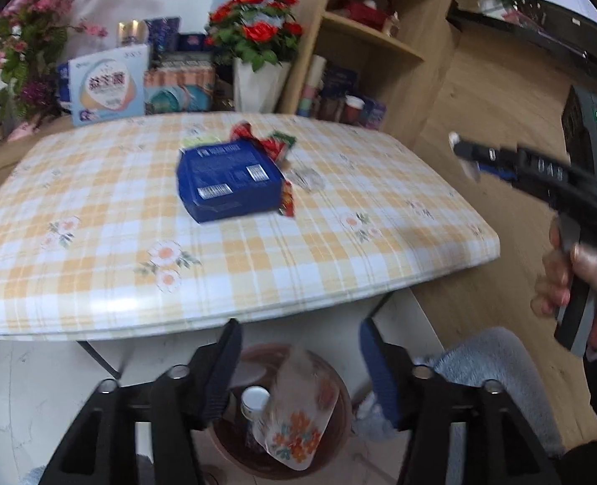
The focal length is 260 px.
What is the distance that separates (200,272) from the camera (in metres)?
0.263

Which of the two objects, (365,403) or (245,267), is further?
(365,403)

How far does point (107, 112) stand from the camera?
1.835 ft

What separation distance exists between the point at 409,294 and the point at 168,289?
983mm

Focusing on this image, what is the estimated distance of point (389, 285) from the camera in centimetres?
34.5

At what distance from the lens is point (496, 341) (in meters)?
0.314

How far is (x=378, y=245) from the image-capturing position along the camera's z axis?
1.207ft

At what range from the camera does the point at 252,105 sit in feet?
2.262

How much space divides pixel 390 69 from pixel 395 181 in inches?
24.89

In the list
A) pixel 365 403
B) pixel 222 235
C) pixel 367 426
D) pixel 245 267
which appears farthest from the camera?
pixel 365 403

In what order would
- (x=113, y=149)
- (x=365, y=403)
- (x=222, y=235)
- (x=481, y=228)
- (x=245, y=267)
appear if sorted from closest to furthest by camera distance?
(x=245, y=267) → (x=222, y=235) → (x=113, y=149) → (x=365, y=403) → (x=481, y=228)

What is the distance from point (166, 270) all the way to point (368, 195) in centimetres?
37.0

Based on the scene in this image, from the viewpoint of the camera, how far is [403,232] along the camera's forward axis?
0.412 meters

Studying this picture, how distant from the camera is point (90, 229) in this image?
0.849 feet

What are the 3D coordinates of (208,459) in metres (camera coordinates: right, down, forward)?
(-0.224, 0.531, 0.434)

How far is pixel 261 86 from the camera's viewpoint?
0.642 m

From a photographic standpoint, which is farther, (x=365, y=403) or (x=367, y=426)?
(x=365, y=403)

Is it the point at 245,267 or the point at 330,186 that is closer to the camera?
the point at 245,267

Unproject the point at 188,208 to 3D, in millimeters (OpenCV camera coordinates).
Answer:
(-137, -43, 299)

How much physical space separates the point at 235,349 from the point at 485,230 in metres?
0.674

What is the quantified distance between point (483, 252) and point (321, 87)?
0.797m

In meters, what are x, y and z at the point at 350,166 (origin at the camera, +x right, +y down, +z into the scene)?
(0.114, -0.167, 0.543)

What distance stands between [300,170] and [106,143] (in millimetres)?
436
